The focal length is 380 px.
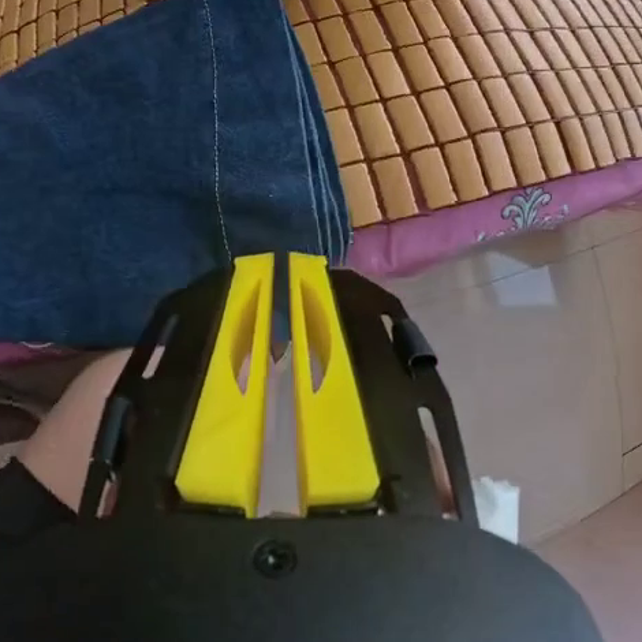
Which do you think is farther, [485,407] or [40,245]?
[485,407]

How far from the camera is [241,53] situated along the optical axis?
0.22 meters

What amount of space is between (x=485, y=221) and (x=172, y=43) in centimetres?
27.4

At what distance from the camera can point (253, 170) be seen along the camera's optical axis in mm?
235

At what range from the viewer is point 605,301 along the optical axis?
0.81 metres

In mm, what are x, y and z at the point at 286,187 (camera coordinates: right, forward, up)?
(-22, 235, 85)

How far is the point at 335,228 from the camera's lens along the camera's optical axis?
24.4cm

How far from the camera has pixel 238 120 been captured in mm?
232

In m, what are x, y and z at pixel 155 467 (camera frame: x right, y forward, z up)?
(-0.029, 0.062, -0.027)

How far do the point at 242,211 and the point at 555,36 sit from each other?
12.10 inches

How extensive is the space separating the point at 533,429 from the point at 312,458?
93.2cm

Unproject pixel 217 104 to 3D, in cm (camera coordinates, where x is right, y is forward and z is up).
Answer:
(-7.0, 23.0, 14.9)

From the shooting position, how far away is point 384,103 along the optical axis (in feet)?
0.79

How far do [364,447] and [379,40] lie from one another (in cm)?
28.7

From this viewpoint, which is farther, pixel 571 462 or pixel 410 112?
pixel 571 462

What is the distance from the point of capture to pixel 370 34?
0.778 ft

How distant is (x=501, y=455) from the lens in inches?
32.42

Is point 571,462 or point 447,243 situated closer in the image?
point 447,243

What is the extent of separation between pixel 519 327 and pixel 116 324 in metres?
0.81

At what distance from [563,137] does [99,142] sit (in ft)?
1.17

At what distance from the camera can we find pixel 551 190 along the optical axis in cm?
26.0
